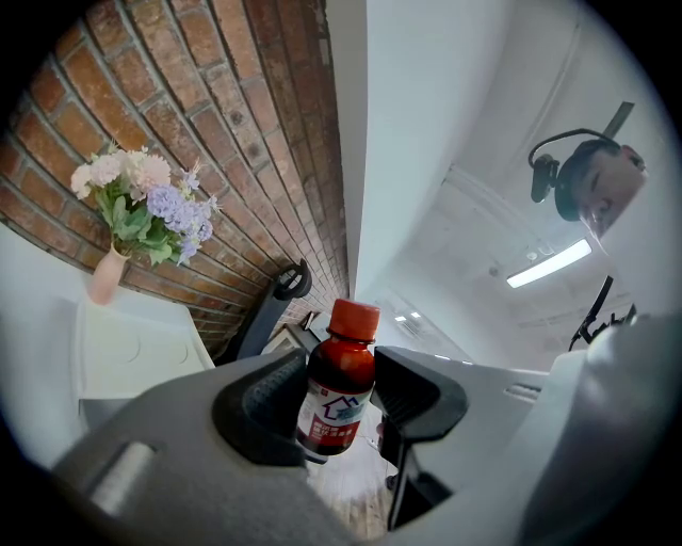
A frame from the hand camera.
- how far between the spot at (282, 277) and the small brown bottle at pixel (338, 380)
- 25.7 in
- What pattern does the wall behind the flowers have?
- It has a pattern of bricks separated by mortar lines.
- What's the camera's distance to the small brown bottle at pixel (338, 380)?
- 3.2 in
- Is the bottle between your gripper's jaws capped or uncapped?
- The bottle is capped.
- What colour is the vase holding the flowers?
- Pale pink
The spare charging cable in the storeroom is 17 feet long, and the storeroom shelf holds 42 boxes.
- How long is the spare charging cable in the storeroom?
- The spare charging cable is 17 feet long.
